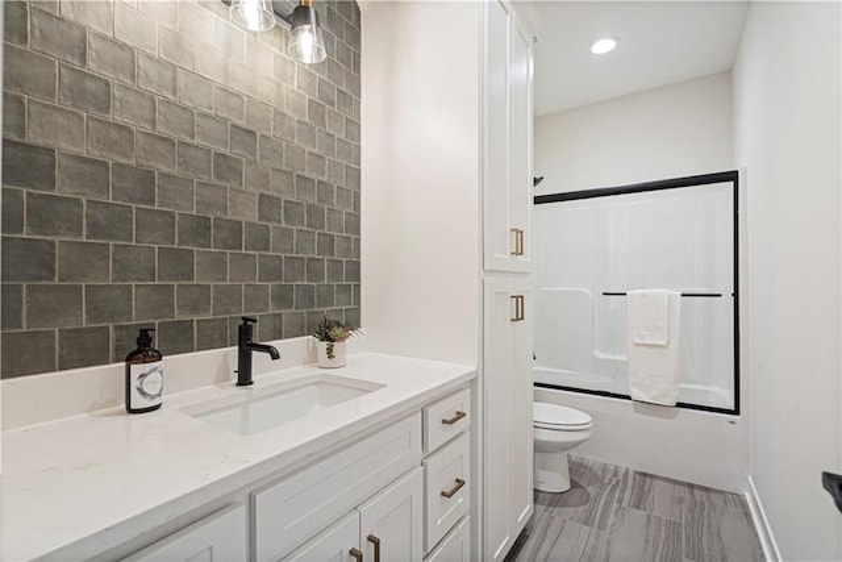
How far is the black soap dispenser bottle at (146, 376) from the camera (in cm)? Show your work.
Endpoints: (143, 327), (144, 413)
True size ≈ 20.0 cm
Size in the image = √((144 − 143)² + (413 − 327)²) = 86 px
Focal length ≈ 410 px
Depth = focal length × true size ÷ size in the image = 410 × 20.0 ÷ 86 = 95.3 cm
